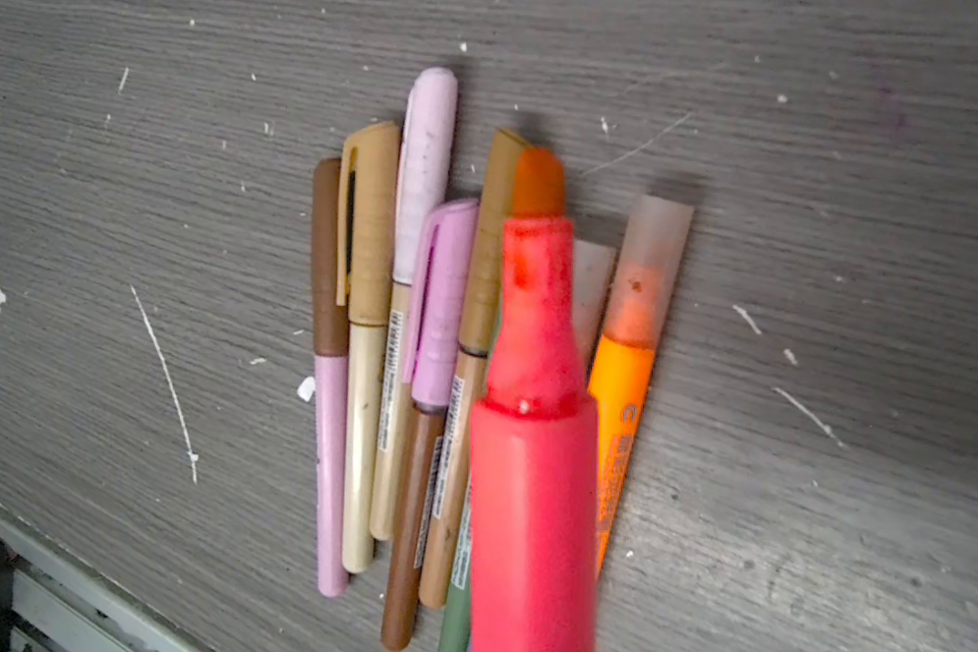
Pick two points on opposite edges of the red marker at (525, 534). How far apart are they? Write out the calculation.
Actual span ≈ 1.3 cm
Edge pixels: (475, 534), (593, 534)
Apparent span = 593 - 475 = 118 px
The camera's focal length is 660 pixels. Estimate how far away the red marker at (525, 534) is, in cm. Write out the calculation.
Depth = focal length · actual span / apparent span = 660 · 1.3 / 118 = 7.3 cm
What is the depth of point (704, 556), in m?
0.18
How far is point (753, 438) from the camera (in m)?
0.17
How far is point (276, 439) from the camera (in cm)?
24.3
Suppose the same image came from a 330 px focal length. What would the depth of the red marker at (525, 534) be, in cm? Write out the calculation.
Depth = focal length · actual span / apparent span = 330 · 1.3 / 118 = 3.6 cm
